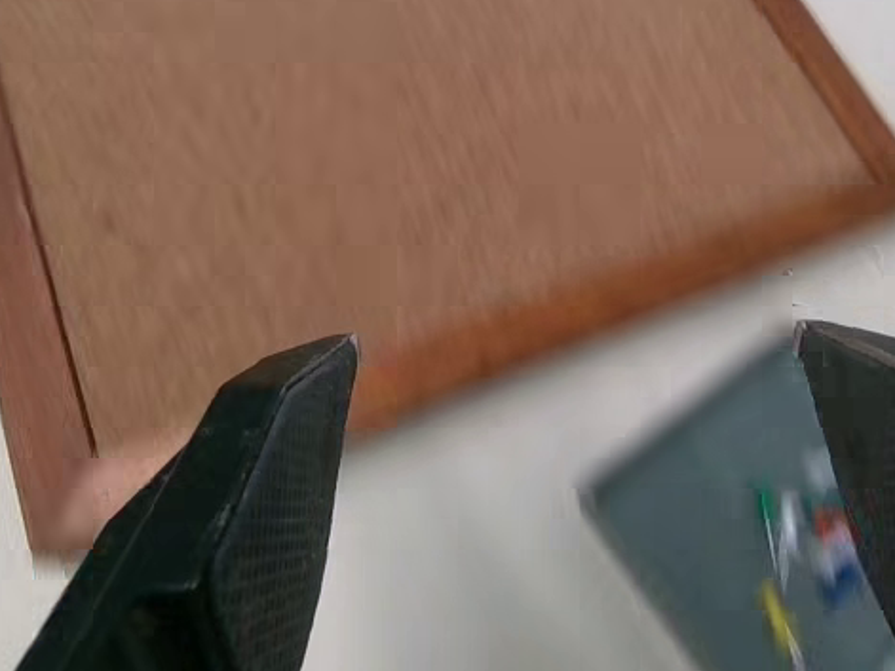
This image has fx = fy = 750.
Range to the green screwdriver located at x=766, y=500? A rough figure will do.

about 22 centimetres

